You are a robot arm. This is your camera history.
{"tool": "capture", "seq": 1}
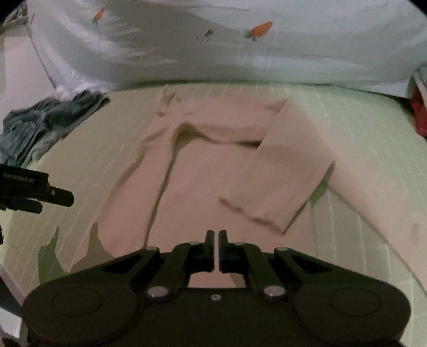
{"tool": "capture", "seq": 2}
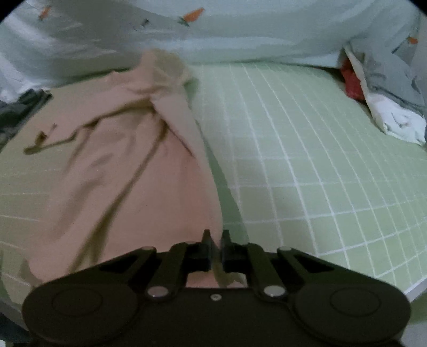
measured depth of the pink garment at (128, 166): 24.6 cm
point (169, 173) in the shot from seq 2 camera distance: 24.0 cm
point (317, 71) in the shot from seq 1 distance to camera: 38.7 cm
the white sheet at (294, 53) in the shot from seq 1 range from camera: 35.9 cm
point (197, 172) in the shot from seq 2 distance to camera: 24.2 cm
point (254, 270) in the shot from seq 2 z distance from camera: 6.8 cm
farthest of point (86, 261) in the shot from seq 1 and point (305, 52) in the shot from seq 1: Point (305, 52) in the shot from seq 1
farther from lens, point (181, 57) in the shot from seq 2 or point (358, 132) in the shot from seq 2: Point (181, 57) in the shot from seq 2
